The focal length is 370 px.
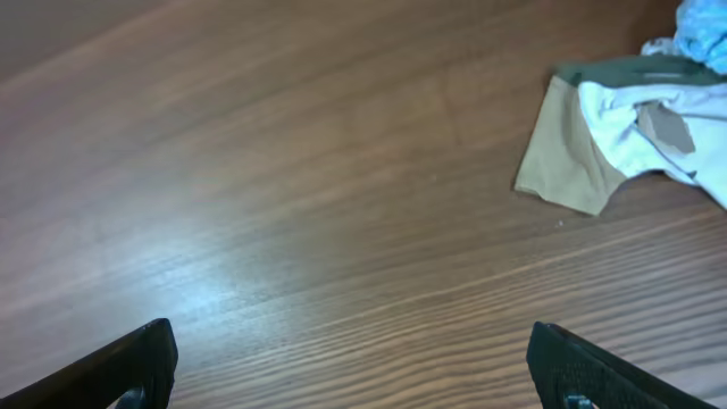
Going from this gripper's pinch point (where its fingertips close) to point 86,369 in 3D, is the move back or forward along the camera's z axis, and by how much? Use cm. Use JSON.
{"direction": "back", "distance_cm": 3.0}

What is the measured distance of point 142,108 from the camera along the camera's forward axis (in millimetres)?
486

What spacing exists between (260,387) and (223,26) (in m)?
0.44

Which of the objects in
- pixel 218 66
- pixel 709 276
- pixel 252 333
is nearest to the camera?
pixel 709 276

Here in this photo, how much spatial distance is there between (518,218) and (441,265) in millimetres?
82

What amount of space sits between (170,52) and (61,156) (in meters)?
0.21

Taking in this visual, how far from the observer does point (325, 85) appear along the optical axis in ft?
1.39

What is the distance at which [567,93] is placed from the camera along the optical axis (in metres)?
0.35

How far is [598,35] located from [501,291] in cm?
26.9

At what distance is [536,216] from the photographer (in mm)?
331

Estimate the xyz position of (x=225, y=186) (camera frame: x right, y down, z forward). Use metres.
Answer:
(-0.154, -0.018, 0.421)

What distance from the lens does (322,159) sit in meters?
0.40

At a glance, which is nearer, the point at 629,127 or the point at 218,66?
the point at 629,127

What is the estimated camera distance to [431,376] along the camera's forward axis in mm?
319

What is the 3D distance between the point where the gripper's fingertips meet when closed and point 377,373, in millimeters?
264

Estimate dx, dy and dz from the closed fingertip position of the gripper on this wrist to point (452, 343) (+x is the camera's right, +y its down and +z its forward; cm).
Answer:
(8.1, 8.8, 22.6)

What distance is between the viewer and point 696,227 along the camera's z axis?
0.30m

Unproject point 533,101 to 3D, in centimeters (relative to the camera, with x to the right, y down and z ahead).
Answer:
(17.0, -9.9, 36.0)

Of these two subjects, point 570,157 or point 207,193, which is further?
point 207,193

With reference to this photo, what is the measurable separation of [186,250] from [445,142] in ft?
1.00

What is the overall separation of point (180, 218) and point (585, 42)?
47.1cm

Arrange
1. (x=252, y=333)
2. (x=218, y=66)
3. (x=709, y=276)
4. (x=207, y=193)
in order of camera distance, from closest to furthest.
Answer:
(x=709, y=276)
(x=252, y=333)
(x=207, y=193)
(x=218, y=66)

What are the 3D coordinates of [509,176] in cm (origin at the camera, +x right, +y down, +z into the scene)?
(14.1, -2.5, 34.7)

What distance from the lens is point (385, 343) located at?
33.5cm

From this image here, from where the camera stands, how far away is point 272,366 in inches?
13.97

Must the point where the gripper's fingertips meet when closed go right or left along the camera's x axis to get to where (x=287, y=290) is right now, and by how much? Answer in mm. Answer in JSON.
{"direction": "left", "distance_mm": 72}

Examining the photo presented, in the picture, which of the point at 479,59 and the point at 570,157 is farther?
the point at 479,59
